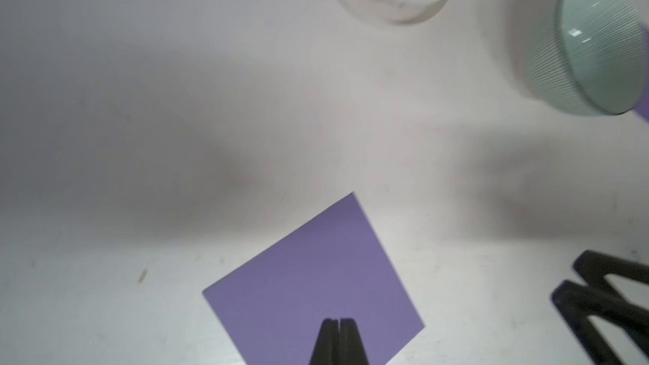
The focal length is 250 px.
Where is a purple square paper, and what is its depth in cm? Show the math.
Pixel: (326, 274)
Edge pixels: (243, 357), (391, 265)
Size in pixels = √((391 - 243)² + (357 - 265)²) = 174 px
Physical size ≈ 12.0 cm
Distance from the camera = focal length × physical size / size in pixels = 250 × 12.0 / 174 = 17.2 cm
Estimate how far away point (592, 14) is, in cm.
23.0
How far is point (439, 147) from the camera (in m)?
0.226
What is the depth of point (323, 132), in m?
0.195
